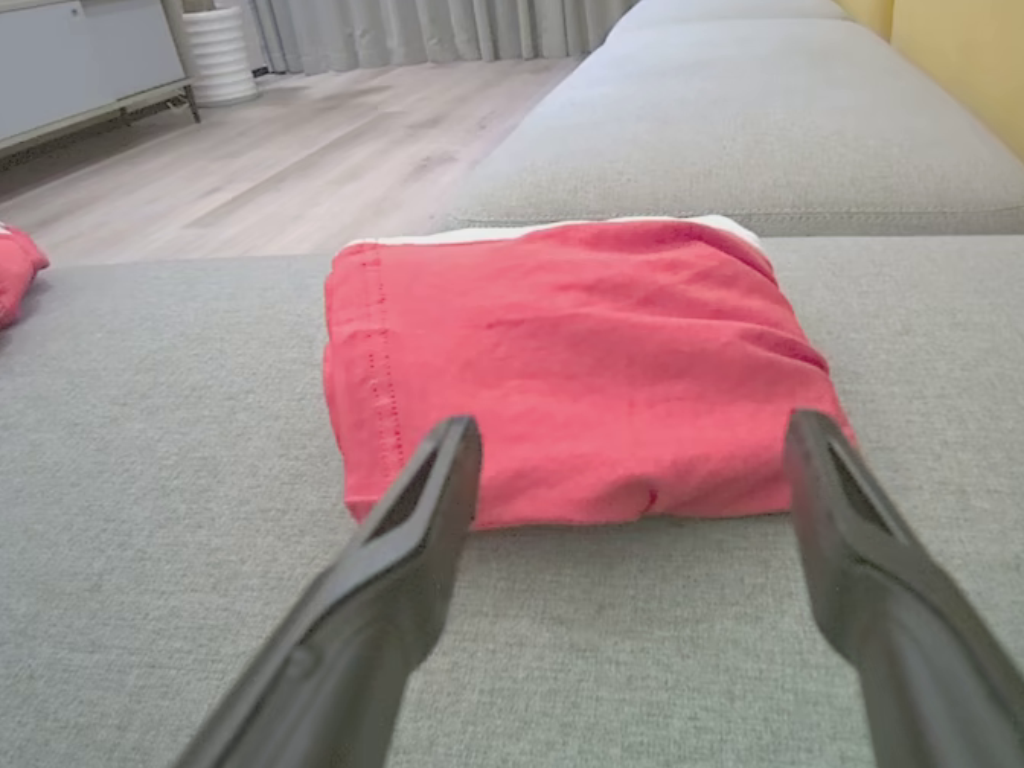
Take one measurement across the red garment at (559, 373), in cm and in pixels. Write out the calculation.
Actual span: about 16.6 cm
Endpoints: (325, 386), (824, 360)
Apparent span = sqrt((824 - 325)^2 + (386 - 360)^2) = 500 px
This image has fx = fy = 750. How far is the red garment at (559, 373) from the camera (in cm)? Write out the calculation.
Depth = focal length * actual span / apparent span = 750 * 16.6 / 500 = 24.9 cm
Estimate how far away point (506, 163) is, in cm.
74.1
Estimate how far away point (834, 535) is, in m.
0.084
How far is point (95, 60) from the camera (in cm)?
235.7
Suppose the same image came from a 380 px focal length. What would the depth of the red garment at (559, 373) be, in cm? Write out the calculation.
Depth = focal length * actual span / apparent span = 380 * 16.6 / 500 = 12.6 cm
